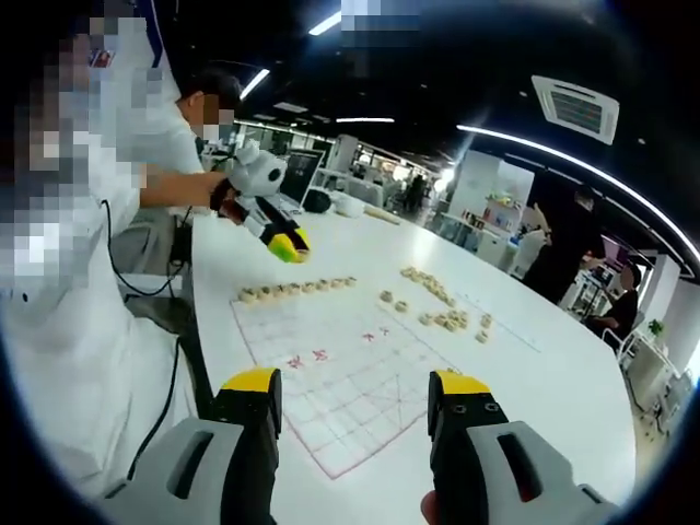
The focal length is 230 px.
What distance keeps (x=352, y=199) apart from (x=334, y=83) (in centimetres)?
365.9

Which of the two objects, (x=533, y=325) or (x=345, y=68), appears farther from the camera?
(x=345, y=68)

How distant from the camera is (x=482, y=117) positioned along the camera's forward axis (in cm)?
278.6

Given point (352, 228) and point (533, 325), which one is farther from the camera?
point (352, 228)

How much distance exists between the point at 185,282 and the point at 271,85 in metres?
4.95

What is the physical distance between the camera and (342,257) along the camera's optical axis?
59.7 cm

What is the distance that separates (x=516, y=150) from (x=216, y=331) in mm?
5573

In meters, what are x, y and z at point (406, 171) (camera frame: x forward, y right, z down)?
(4.795, 1.185, -2.158)

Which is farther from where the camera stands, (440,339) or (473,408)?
(440,339)

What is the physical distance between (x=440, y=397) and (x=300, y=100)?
555.8 cm

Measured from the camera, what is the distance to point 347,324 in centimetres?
35.4

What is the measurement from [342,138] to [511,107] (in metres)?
3.72

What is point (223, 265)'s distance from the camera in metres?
0.41

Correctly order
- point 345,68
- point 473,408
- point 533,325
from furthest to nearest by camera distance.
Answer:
point 345,68, point 533,325, point 473,408

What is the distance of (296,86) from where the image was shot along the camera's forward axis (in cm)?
344.0

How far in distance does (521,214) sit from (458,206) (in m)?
1.47

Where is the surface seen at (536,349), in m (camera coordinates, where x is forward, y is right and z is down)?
(0.398, 0.436, 0.196)

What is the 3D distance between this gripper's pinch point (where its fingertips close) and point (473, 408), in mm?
70

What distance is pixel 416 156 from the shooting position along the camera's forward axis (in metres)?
4.72

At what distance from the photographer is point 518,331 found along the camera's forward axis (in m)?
0.46

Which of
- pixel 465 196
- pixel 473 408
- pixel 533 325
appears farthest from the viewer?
pixel 465 196

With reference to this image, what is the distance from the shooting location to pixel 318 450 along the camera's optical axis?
163 mm

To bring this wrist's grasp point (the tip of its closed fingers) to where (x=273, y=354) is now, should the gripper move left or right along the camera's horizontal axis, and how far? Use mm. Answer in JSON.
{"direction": "left", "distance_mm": 108}

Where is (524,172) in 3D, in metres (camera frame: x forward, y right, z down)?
(3.100, 3.106, -1.730)

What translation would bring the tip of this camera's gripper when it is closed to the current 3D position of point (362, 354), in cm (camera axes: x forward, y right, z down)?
(17.2, 0.1, 6.3)

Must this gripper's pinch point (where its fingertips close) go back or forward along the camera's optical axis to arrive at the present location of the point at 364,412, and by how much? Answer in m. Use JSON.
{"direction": "forward", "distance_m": 0.088}

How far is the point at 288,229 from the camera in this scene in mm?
353
